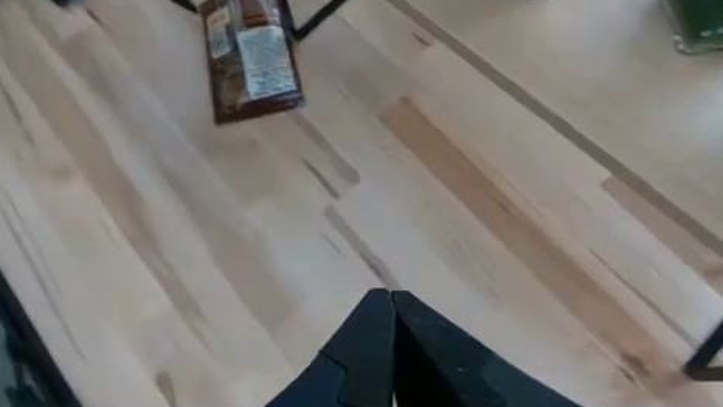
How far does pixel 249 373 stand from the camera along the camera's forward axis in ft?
1.180

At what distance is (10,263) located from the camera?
40.0 cm

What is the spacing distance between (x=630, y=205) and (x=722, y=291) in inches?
3.30

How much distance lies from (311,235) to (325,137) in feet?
0.278

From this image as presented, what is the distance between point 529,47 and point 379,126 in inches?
6.78

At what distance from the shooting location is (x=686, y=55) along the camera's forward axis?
0.258 m

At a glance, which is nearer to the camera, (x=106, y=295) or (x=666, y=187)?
(x=666, y=187)

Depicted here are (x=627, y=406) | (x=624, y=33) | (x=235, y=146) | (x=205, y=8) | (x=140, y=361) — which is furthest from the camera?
(x=205, y=8)

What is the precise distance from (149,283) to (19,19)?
31.3 cm

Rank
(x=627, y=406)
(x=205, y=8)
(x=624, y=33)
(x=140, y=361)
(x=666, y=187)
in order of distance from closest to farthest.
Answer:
(x=666, y=187) → (x=624, y=33) → (x=627, y=406) → (x=140, y=361) → (x=205, y=8)

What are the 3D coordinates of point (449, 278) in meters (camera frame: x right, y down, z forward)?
(0.065, 0.056, 0.375)

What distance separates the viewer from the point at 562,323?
1.178 ft

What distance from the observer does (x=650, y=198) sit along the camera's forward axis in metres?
0.240

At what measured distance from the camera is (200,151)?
423 mm

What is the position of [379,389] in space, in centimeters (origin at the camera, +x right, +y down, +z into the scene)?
(0.2, 2.4, 6.3)

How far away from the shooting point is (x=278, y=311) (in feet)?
1.226

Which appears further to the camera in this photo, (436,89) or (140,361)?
(436,89)

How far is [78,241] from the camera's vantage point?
402 millimetres

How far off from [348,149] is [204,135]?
0.126m

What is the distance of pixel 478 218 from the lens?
388 millimetres

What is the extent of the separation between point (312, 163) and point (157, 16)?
21.9 cm

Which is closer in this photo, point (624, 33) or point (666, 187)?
point (666, 187)

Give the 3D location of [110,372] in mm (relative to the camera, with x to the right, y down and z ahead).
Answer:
(-190, 127, 365)
